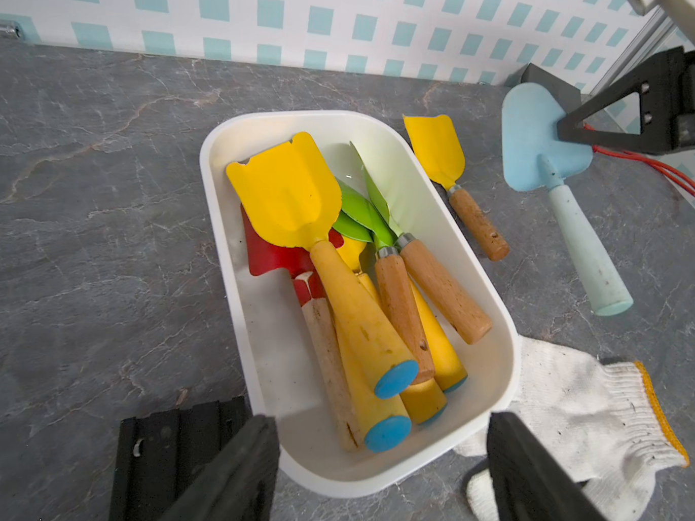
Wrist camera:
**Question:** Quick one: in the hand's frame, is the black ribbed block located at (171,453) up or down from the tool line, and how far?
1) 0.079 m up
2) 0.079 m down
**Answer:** 2

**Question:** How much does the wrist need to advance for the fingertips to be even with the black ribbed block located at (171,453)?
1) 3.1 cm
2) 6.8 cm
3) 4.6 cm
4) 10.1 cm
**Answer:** 3

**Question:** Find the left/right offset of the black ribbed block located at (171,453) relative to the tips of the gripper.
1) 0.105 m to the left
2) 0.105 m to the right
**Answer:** 1

